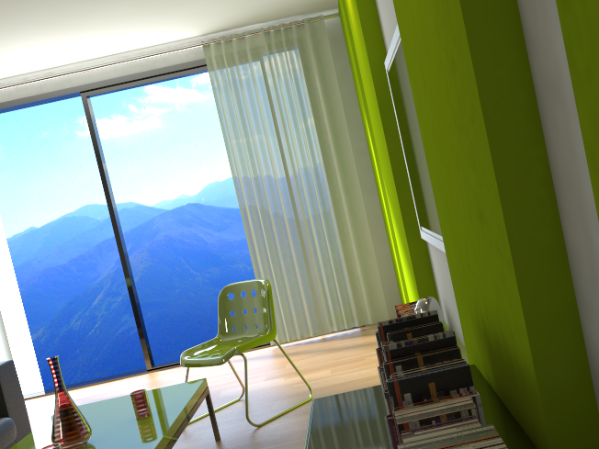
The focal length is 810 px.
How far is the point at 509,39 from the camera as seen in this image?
1463 millimetres

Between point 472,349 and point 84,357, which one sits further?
point 84,357

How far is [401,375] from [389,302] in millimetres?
5241

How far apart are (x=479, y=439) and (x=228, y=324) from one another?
3.94 metres

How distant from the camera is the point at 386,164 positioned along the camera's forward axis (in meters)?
4.77

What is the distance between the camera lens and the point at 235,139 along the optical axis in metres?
6.76

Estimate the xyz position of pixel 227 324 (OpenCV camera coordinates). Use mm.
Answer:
(-444, 621, 5076)

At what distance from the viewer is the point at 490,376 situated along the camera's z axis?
7.01ft

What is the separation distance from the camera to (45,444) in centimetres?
372

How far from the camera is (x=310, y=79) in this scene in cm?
673

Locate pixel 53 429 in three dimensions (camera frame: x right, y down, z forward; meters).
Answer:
(-1.04, 0.87, 3.52)

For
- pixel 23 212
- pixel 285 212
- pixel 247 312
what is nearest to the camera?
pixel 247 312

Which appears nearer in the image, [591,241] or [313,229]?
[591,241]

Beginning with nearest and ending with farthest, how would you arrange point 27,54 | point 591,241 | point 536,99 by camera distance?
point 591,241
point 536,99
point 27,54

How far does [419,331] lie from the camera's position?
80.3 inches

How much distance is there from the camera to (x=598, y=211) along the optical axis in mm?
902

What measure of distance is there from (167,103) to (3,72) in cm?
654

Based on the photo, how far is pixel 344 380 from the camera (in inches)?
201

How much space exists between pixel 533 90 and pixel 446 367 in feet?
1.78

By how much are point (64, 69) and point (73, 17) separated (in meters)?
1.57

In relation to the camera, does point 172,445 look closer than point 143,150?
Yes

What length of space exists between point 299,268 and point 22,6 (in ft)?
9.58

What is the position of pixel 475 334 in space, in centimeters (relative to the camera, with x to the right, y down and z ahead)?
(50, 31, 227)
